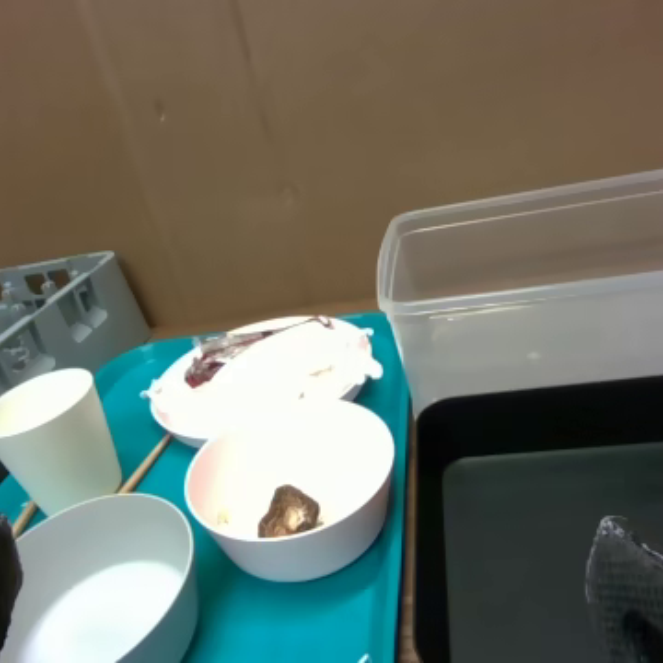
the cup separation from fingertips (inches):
12
